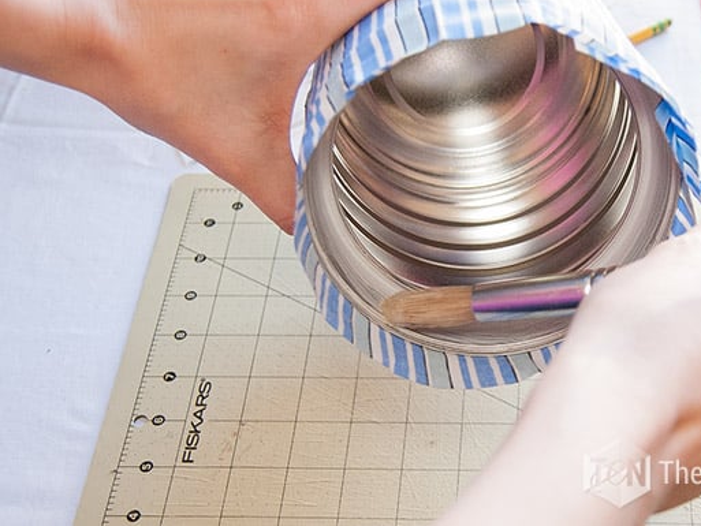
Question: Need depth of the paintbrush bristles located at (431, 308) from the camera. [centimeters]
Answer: around 51.7 centimeters

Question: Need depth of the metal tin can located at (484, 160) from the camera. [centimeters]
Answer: around 57.2 centimeters

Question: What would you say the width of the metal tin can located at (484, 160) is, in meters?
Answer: around 0.122 meters

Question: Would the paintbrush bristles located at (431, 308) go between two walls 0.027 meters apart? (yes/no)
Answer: yes

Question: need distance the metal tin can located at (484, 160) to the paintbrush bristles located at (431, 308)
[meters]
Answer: around 0.075 meters

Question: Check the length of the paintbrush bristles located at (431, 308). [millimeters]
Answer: around 28 millimeters

